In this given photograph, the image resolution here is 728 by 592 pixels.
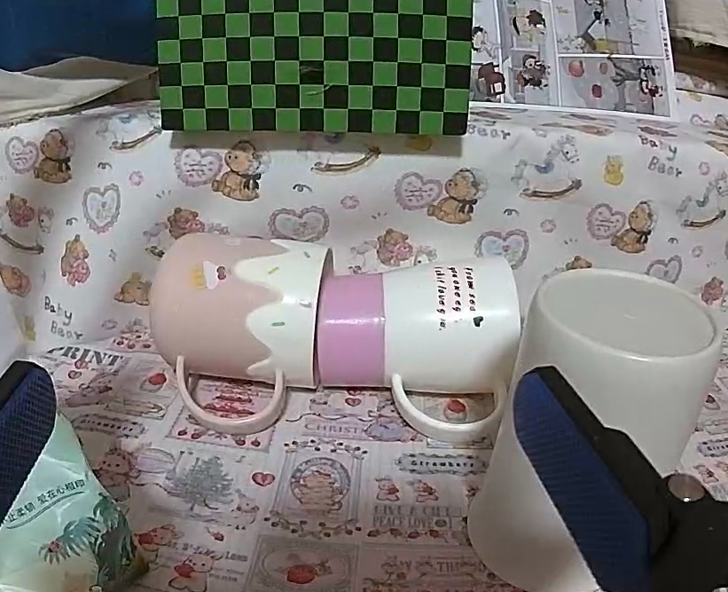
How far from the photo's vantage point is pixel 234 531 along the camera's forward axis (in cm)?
21.3

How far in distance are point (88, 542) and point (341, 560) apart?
0.10m

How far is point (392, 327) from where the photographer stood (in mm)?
281

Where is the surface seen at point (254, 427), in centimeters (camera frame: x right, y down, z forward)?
(-5.4, 6.7, 26.7)

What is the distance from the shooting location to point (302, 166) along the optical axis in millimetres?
306

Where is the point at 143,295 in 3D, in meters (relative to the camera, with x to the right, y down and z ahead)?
(-0.141, 0.002, 0.332)

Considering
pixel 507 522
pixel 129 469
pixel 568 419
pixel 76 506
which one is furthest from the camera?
pixel 129 469

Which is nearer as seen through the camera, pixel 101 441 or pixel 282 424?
pixel 101 441

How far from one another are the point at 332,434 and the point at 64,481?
14.8cm

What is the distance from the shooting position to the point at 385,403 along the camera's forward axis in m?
0.31

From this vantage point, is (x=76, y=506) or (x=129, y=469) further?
(x=129, y=469)

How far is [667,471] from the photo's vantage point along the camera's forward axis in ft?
0.55

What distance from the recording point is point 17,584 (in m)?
0.13

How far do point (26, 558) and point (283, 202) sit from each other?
0.24m

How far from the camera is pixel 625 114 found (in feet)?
1.30

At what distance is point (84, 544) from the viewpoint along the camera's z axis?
14.7 cm

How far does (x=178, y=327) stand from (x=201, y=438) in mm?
60

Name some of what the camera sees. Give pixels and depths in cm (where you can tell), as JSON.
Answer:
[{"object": "tissue pack", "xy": [18, 523]}, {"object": "pink band", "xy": [351, 331]}, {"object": "green checkered box", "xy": [315, 15], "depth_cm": 25.4}, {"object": "pink mug", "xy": [235, 319], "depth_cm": 27.1}, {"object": "tall white cup", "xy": [603, 416]}]
